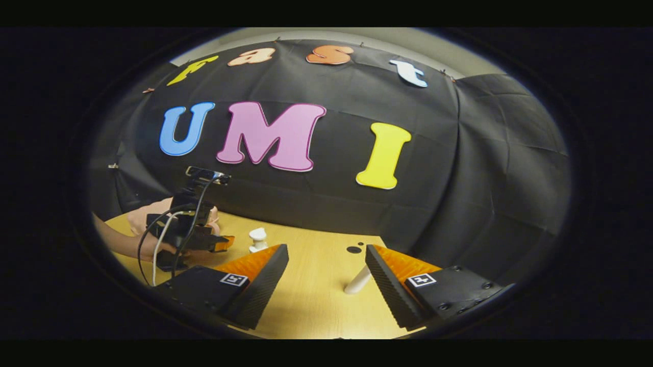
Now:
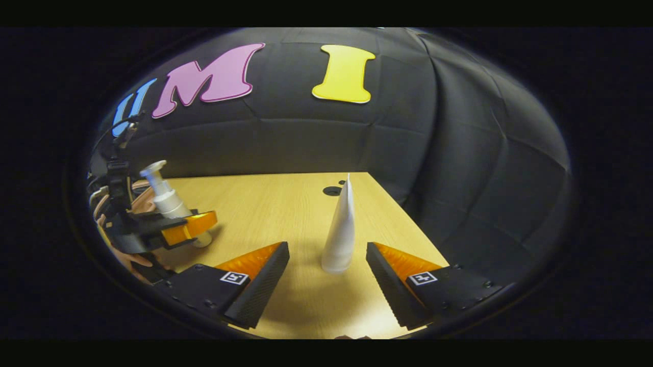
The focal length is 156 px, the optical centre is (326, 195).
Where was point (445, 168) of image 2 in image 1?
[440, 237]
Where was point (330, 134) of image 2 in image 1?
[360, 210]
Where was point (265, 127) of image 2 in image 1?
[315, 197]
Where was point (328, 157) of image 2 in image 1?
[354, 226]
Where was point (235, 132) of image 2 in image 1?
[290, 194]
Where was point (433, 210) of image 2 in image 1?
hidden
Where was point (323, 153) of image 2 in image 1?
[351, 222]
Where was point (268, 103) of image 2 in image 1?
[321, 179]
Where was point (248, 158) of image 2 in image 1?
[295, 215]
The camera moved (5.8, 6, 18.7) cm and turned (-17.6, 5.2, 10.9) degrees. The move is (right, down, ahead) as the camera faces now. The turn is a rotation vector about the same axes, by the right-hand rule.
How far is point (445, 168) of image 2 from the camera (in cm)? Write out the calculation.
Same point in image 1: (440, 237)
Lens distortion: too large to triangulate
Depth by eye ~ 44.0 cm
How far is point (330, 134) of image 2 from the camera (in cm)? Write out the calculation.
Same point in image 1: (360, 210)
Lens distortion: too large to triangulate
Depth by eye ~ 41.0 cm
